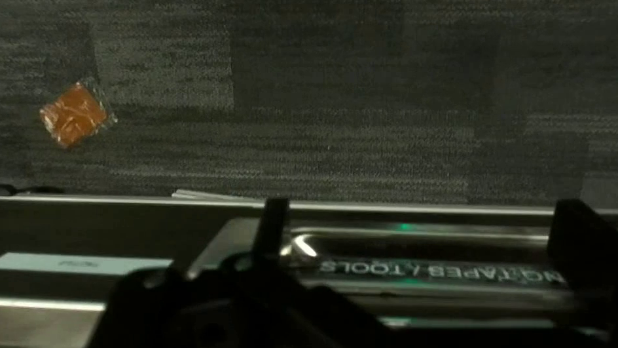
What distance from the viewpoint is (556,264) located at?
15.2cm

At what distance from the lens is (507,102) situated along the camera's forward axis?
1063 millimetres

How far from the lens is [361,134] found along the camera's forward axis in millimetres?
1138

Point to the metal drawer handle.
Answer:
(470,234)

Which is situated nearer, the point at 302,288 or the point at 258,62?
the point at 302,288

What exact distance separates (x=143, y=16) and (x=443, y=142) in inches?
29.80

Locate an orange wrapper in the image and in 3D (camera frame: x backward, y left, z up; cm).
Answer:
(74, 115), at (-125.1, 58.6, 14.5)

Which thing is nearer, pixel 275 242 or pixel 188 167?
pixel 275 242

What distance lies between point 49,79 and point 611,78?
131.3 cm

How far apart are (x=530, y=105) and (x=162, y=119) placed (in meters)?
0.870

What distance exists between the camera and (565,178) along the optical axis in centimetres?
108.3

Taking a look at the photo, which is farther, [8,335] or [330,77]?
[330,77]

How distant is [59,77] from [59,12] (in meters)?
0.152

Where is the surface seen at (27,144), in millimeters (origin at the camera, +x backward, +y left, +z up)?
(-1296, 729, 75)

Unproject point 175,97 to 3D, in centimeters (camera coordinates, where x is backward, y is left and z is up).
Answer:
(-119.3, 32.3, 18.3)

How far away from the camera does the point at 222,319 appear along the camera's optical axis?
0.373 ft

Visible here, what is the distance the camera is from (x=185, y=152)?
4.016ft

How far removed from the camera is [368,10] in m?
1.068

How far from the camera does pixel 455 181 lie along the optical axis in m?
1.128
